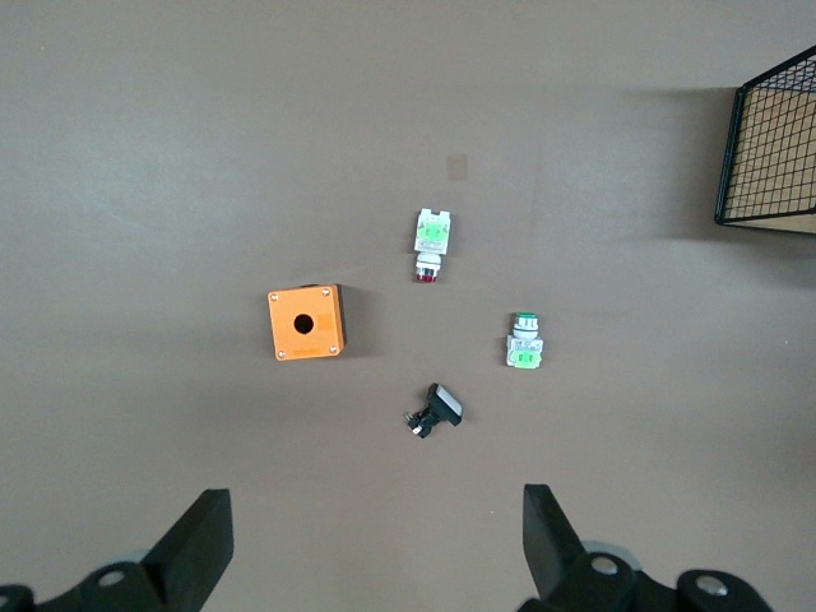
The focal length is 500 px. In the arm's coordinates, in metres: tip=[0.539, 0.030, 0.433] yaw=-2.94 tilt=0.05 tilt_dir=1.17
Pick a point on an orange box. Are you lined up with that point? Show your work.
Orange box: pixel (304, 313)
Where the gripper would land: (413, 316)
Error right in the picture ≈ -0.117 m
Error up in the picture ≈ 0.015 m
Picture right, in the arm's axes = (cos(yaw), sin(yaw)) = (cos(-2.94), sin(-2.94)) = (-0.980, -0.200)
Picture up, in the arm's axes = (-sin(yaw), cos(yaw)) = (0.200, -0.980)
Move = error right × picture right + error up × picture up = -0.117 × (-0.980, -0.200) + 0.015 × (0.200, -0.980) = (0.118, 0.009) m
Goal = tip + move = (0.539, 0.030) + (0.118, 0.009) = (0.657, 0.039) m
Length of the move = √(0.118² + 0.009²) = 0.118 m
Lined up (within 0.02 m)? 0.118 ≥ 0.02, so no
